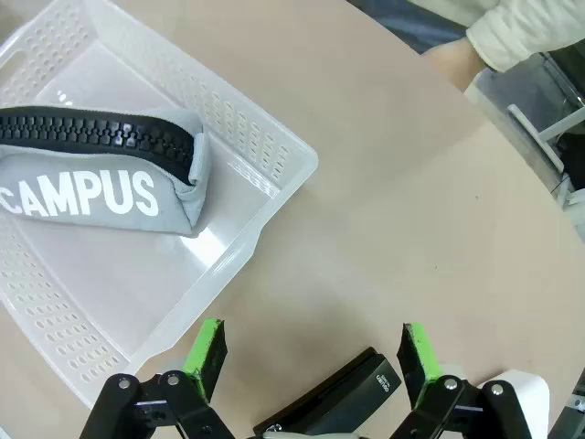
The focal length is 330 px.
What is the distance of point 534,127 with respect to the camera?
43.02 inches

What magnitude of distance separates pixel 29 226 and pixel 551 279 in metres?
0.49

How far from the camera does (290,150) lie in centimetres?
19.2

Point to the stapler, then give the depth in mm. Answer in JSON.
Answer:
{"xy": [344, 402], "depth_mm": 208}

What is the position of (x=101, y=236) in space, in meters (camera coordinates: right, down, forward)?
(-0.152, 0.005, 0.247)

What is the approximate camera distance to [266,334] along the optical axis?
24.2cm

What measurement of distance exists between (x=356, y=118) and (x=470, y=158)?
0.11 m

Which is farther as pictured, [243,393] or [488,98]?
[488,98]

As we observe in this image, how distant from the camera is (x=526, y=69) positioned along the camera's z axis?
120.6 cm

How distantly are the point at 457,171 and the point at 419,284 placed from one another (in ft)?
0.34

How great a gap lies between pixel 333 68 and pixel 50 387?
404 millimetres

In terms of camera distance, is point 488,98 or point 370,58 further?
point 488,98

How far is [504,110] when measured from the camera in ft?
3.79

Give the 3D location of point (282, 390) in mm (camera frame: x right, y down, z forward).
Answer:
(-2, 122, 234)

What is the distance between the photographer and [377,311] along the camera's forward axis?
0.798ft

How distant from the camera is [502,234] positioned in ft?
0.82

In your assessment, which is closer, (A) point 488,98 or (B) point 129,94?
(B) point 129,94

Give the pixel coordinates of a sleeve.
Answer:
[522,32]

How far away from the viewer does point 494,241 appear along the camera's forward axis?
250 millimetres
